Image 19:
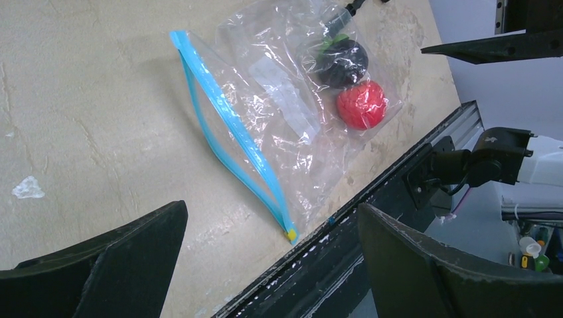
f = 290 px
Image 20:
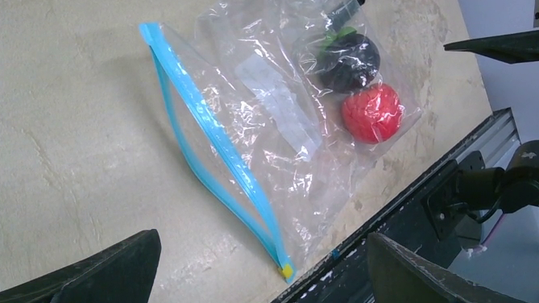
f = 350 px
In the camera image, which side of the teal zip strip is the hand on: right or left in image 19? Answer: right
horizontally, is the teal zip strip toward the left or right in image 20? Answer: left
